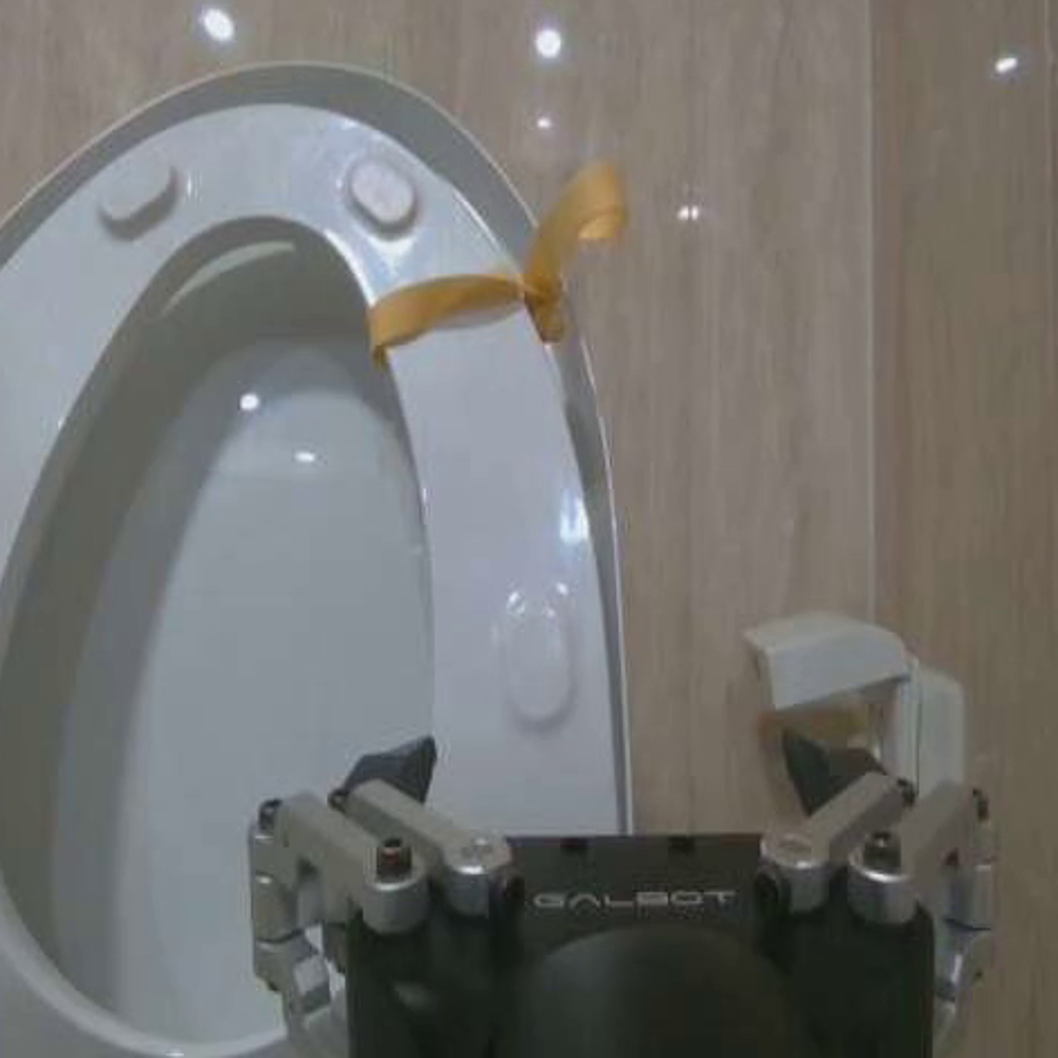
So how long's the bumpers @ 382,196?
Approximately 4.2 cm.
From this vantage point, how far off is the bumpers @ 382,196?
Approximately 38.5 cm.
